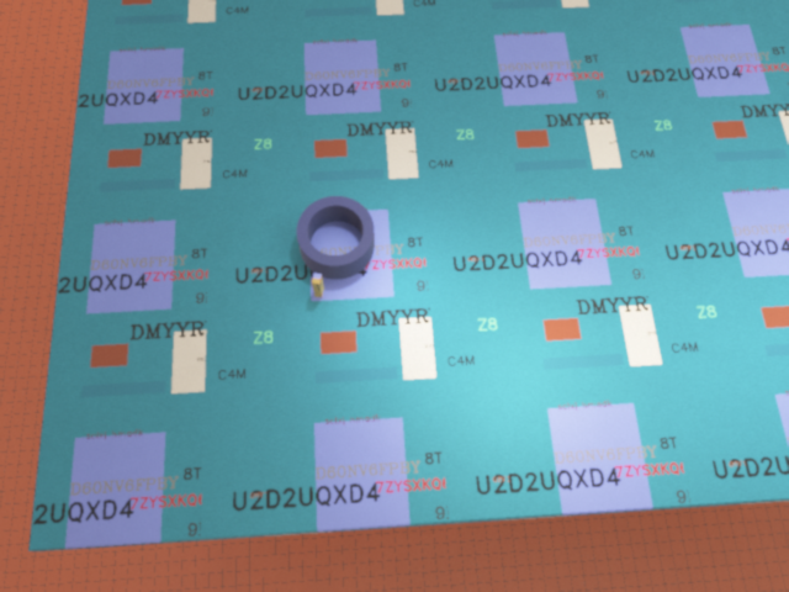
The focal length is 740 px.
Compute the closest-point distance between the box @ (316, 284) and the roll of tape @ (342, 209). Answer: 1.6 centimeters
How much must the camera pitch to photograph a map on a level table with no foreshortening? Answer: 21 degrees
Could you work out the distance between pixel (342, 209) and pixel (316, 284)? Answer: 12.1 centimeters
